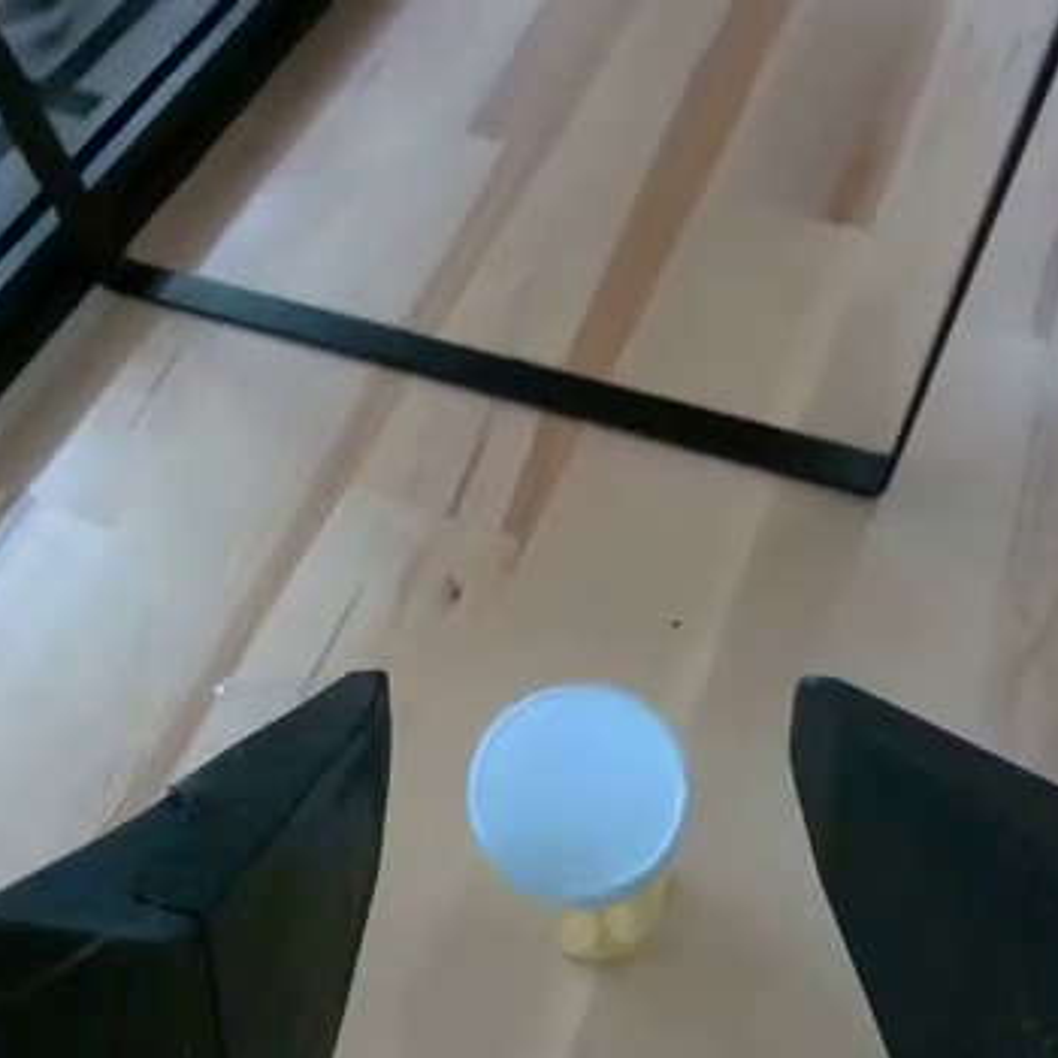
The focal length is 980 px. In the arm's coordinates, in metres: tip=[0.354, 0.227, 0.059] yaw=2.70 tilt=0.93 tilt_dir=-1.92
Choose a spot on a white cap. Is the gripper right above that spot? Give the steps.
White cap: pixel (575, 811)
Going straight down, the gripper lands at: (614, 753)
Error right in the image: about -0.005 m
Error up in the image: about -0.007 m
Image right, in the arm's axes = (cos(yaw), sin(yaw)) = (cos(2.70), sin(2.70)) = (-0.904, 0.427)
Image up, in the arm's axes = (-sin(yaw), cos(yaw)) = (-0.427, -0.904)
Move = error right * image right + error up * image up = -0.005 * (-0.904, 0.427) + (-0.007) * (-0.427, -0.904) = (0.008, 0.004) m
Target = tip + move = (0.354, 0.227) + (0.008, 0.004) = (0.362, 0.231) m
Length of the move = sqrt(0.008^2 + 0.004^2) = 0.009 m
Lined up (within 0.02 m)? 0.009 < 0.02, so yes
